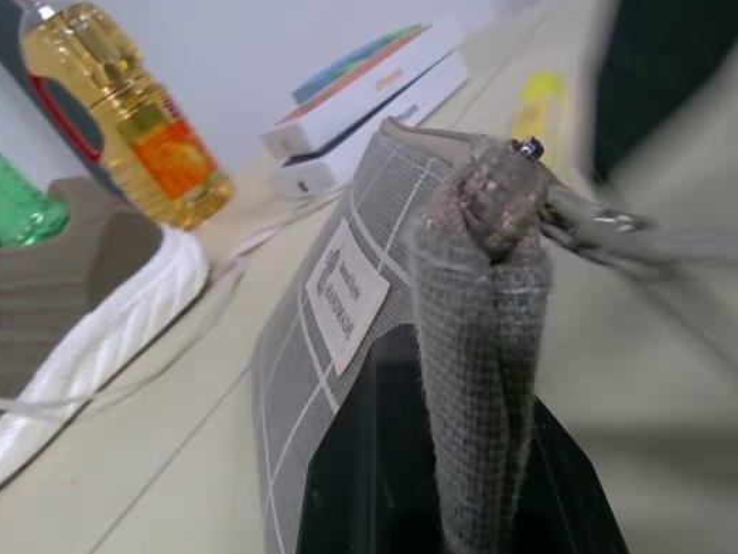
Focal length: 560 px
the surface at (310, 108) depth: 45.5cm
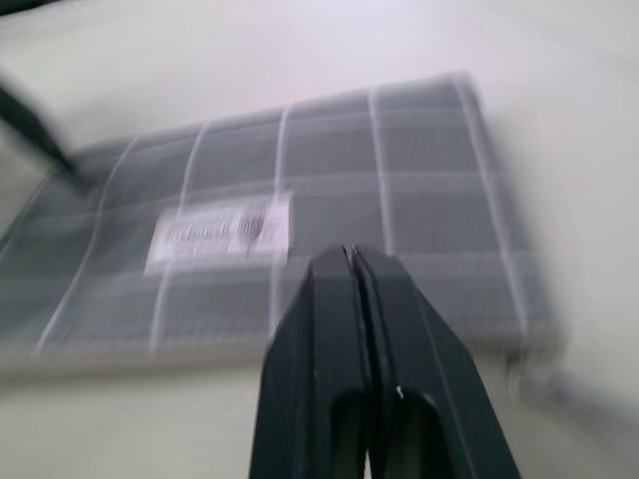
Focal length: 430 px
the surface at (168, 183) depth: 17.4cm
